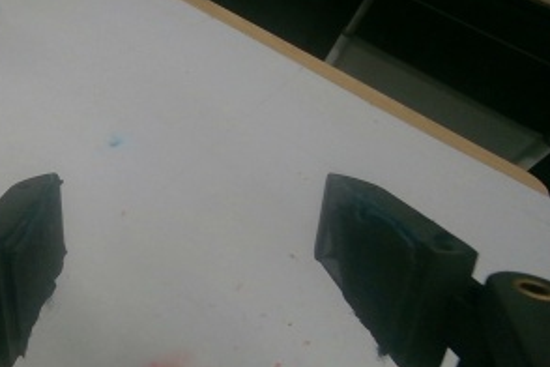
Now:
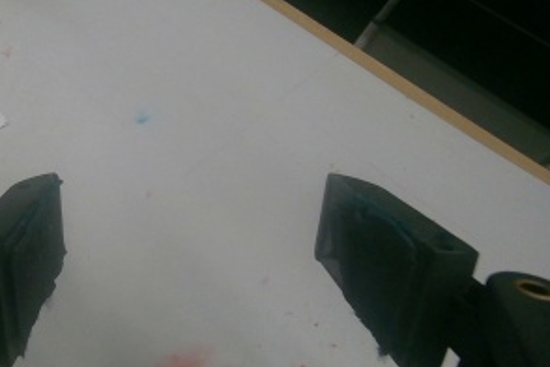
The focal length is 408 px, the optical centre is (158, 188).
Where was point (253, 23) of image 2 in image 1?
[219, 45]
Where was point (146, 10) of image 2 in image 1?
[116, 40]
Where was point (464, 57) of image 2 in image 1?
[433, 62]
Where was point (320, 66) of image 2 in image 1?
[286, 81]
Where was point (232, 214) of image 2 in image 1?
[205, 225]
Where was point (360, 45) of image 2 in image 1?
[331, 58]
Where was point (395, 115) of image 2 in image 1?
[360, 121]
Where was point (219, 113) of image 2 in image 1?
[189, 131]
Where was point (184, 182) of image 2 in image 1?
[157, 199]
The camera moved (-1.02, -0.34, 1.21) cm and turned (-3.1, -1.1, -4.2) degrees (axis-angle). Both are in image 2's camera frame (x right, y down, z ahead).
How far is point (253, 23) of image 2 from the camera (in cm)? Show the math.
In image 1: (219, 45)
Lens distortion: small
Without the rotation = (219, 45) rotated by (3.1, 1.1, 4.2) degrees = (240, 25)
Parallax in x = 240 - 253 = -13 px
Pixels from centre = 240 - 158 = 82 px
Depth = (focal length × move right - pixels from centre × move ahead) / parallax = (408 × (-1.02) - 82 × 1.21) / (-13) = (-416.16 - 99.22) / (-13) = -515.38 / (-13) = 39.6 cm
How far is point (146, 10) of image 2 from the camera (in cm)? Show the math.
In image 1: (116, 40)
Lens distortion: small
Without the rotation = (116, 40) rotated by (3.1, 1.1, 4.2) degrees = (135, 12)
Parallax in x = 135 - 146 = -11 px
Pixels from centre = 135 - 158 = -23 px
Depth = (focal length × move right - pixels from centre × move ahead) / parallax = (408 × (-1.02) - (-23) × 1.21) / (-11) = (-416.16 - (-27.83)) / (-11) = -388.33 / (-11) = 35.3 cm
